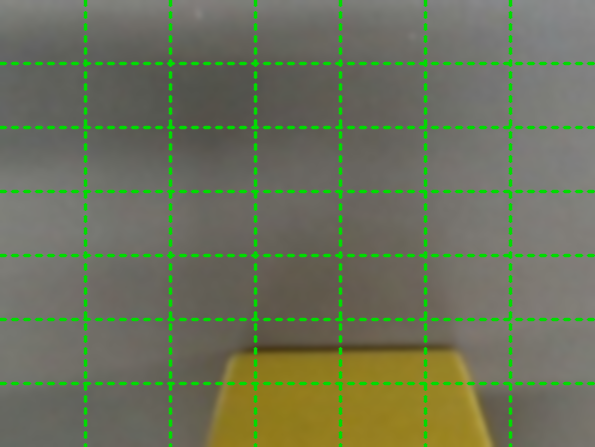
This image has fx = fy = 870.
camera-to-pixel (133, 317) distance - 191 millimetres
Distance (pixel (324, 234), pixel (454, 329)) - 35 millimetres
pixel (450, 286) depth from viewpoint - 184 millimetres
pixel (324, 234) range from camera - 183 millimetres
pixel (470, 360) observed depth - 189 millimetres
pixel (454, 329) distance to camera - 187 millimetres
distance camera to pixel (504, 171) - 176 millimetres
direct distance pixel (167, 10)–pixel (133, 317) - 66 millimetres
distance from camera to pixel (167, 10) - 171 millimetres
